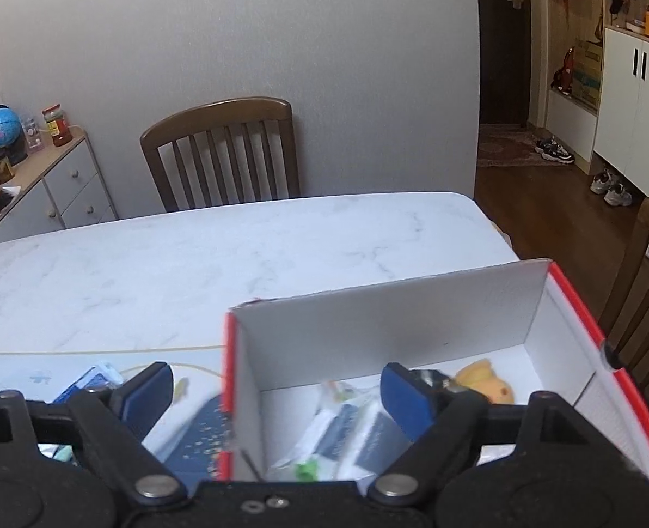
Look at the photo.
How far away from the viewer does the spot at pixel (511, 109) sit (cm)? Round it. Digits only.
=> 269
How far do you reckon the spot at pixel (545, 154) is from the spot at pixel (114, 325) (cm)? Round it. Digits only.
=> 267
Compute the depth of the spot at pixel (279, 303) in camera coordinates. Measure in cm. Round it. Digits only.
=> 30
How long would a straight line from the spot at pixel (613, 155) to the spot at pixel (84, 15) be (cm)? Round it. Digits only.
=> 258
what depth is the spot at pixel (114, 325) at
Measure in cm. Round it. Digits only.
=> 45
depth of the spot at pixel (319, 56)
Measure in cm. Round it. Digits only.
=> 106
Which is further into the scene, the spot at pixel (84, 15) or the spot at pixel (545, 154)?
=> spot at pixel (545, 154)
